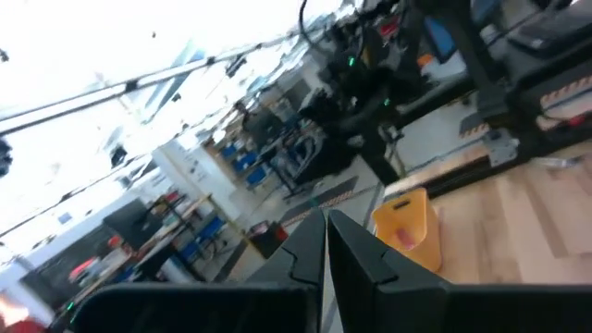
At what distance from the camera does the point at column 163, row 51 appear?

3.70 m

How much depth separates the point at column 434, row 145 from the point at column 63, row 205?

0.75 m

I need the actual distance from the point at column 344, row 116 to the point at column 335, row 133, not the on-screen one.

0.04 m

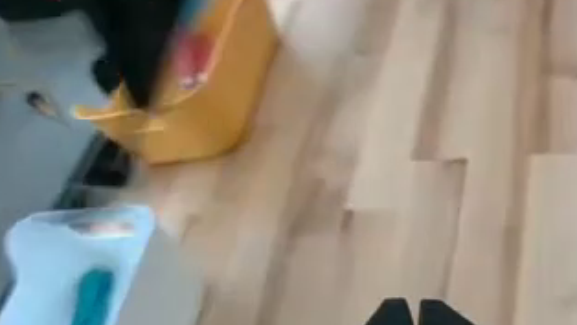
At what distance from the camera does the point at column 425, row 0 appear?

0.57 m

How much depth separates the point at column 13, row 248 from the point at column 171, row 206?

0.07 m

I need the actual distance from the point at column 388, row 313 to the point at column 364, row 21, not the on-screen one.

0.52 m

